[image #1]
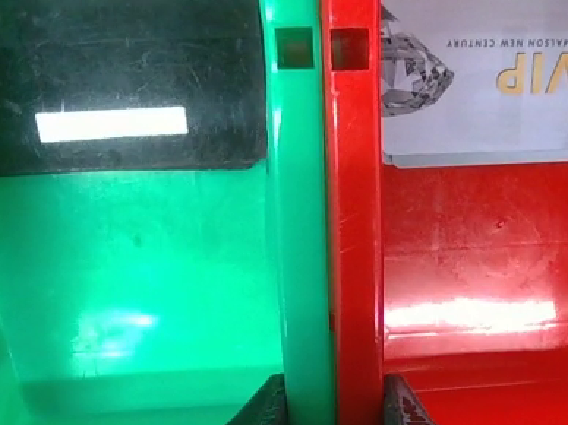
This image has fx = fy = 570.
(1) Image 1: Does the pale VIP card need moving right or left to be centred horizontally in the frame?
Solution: Left.
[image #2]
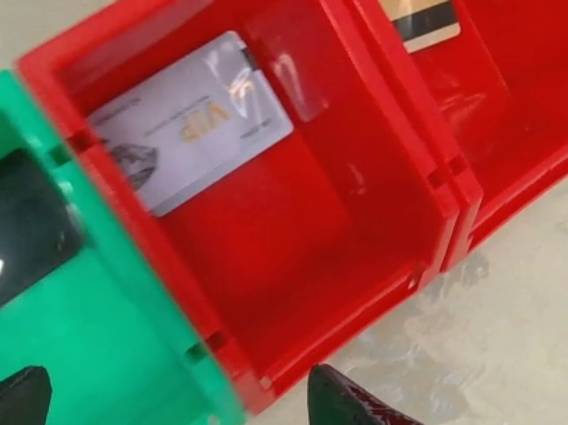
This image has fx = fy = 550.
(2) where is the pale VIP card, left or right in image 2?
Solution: Left.
